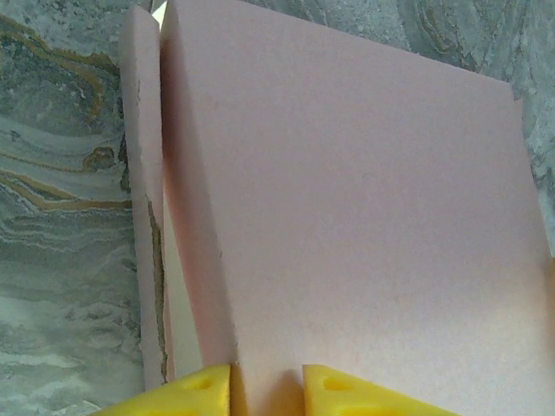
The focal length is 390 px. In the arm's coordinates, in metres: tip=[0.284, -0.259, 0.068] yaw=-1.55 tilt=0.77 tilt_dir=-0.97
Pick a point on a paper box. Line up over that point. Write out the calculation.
Paper box: pixel (355, 219)
Where the gripper would land: (265, 387)
Gap right in the picture ≈ 0.038 m
Gap up in the picture ≈ 0.039 m
Picture right, in the arm's axes = (cos(yaw), sin(yaw)) = (cos(-1.55), sin(-1.55)) = (0.021, -1.000)
Picture up, in the arm's axes = (-sin(yaw), cos(yaw)) = (1.000, 0.021)
Move = gap right × picture right + gap up × picture up = 0.038 × (0.021, -1.000) + 0.039 × (1.000, 0.021) = (0.040, -0.037) m
New position = tip + move = (0.284, -0.259) + (0.040, -0.037) = (0.324, -0.296) m
Length of the move = √(0.040² + (-0.037)²) = 0.054 m
Lined up already (within 0.02 m)? 0.054 ≥ 0.02, so no
